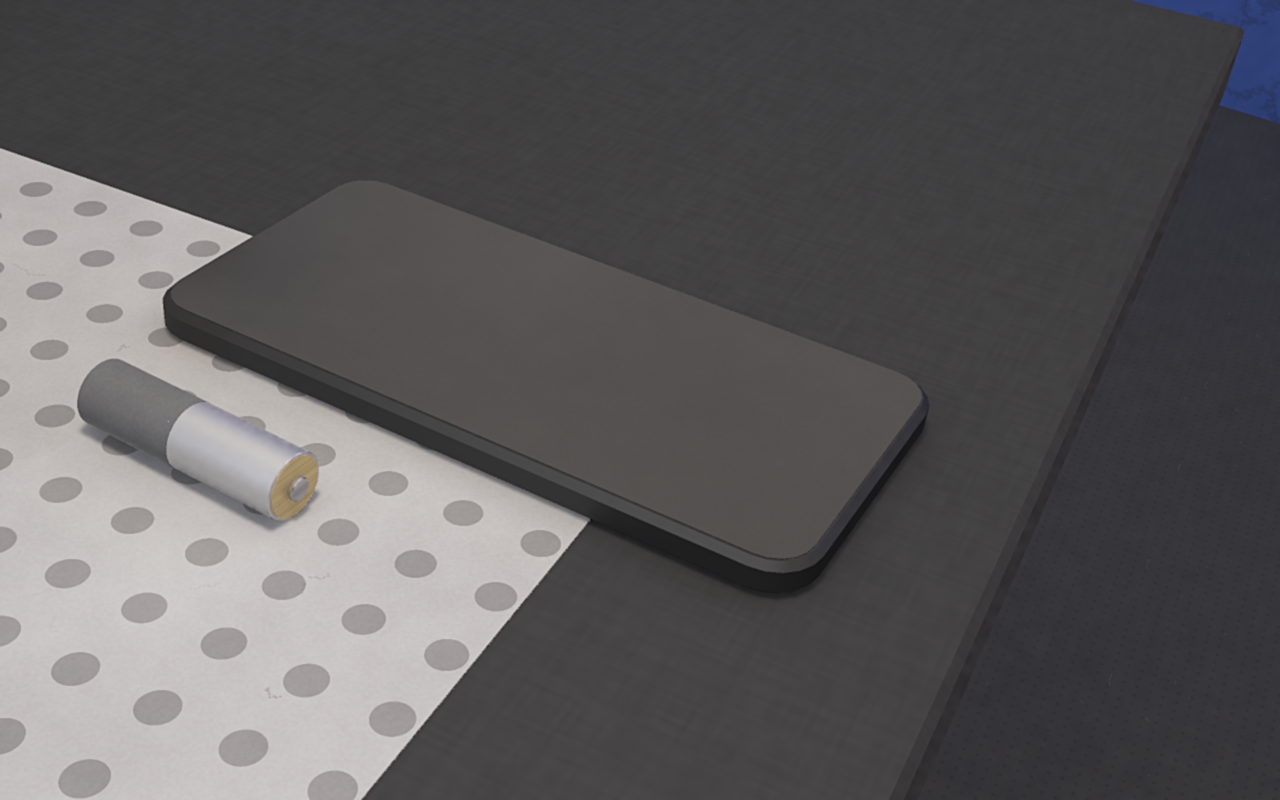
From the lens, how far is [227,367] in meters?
0.332

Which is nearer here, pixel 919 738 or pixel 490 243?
pixel 919 738

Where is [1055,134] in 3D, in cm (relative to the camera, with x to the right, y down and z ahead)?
(12.6, -8.0, 46.7)

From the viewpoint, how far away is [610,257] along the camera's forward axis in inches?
15.14

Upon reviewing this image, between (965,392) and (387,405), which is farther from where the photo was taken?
(965,392)

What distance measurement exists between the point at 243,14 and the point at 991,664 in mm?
1233

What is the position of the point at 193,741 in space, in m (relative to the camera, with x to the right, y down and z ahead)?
(-0.072, 0.055, 0.248)

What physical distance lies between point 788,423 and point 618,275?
0.212 feet

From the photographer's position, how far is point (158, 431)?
0.966ft

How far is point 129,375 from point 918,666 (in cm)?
16.1

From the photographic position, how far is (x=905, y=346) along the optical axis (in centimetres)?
36.4

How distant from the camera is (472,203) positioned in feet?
1.313

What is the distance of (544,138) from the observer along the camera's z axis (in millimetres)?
434

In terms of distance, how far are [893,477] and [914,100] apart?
19.3 centimetres

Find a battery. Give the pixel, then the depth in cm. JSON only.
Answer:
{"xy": [199, 439], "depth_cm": 29.1}

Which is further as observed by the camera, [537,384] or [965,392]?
[965,392]

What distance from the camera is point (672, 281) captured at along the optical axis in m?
0.378

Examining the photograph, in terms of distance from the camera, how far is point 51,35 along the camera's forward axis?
46.0 centimetres
